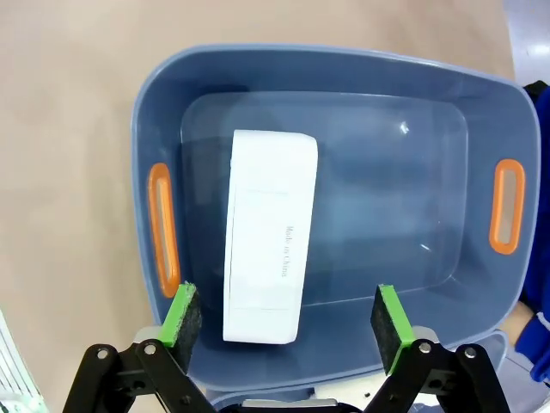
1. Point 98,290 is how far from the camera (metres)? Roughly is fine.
Roughly 0.25 metres
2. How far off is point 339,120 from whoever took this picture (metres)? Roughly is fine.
Roughly 0.24 metres
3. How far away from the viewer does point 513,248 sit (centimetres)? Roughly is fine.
Roughly 21 centimetres
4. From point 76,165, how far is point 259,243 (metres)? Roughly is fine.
Roughly 0.18 metres
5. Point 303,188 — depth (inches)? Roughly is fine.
Roughly 7 inches
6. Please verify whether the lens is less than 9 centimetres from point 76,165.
No
